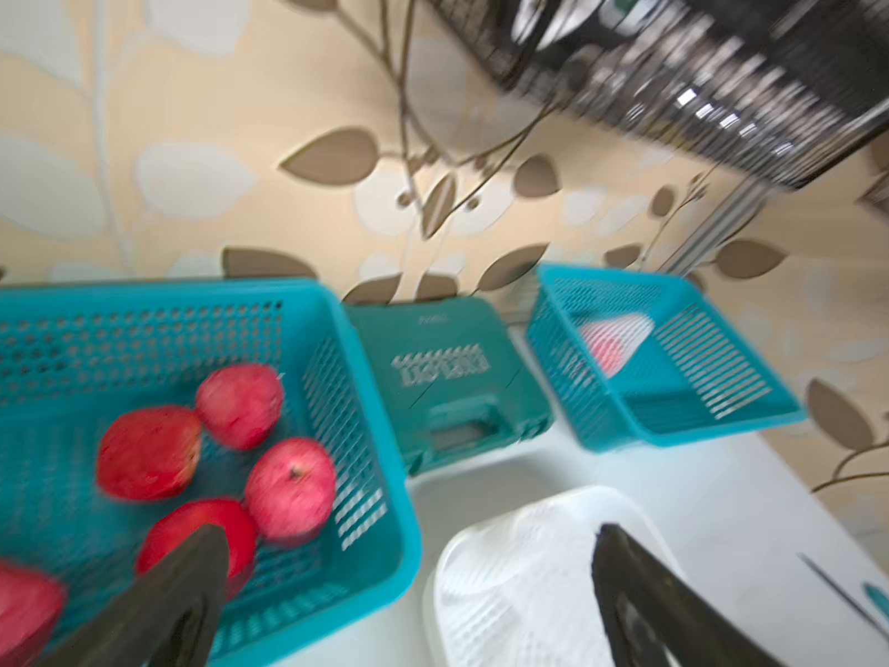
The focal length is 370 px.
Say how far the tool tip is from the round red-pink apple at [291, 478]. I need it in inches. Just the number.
8.3
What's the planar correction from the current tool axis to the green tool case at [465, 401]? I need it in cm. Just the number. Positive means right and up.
[+5.9, -15.6]
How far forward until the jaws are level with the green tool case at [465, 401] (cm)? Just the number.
26.3
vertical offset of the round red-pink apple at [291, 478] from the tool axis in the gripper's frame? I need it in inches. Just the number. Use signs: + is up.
-5.1
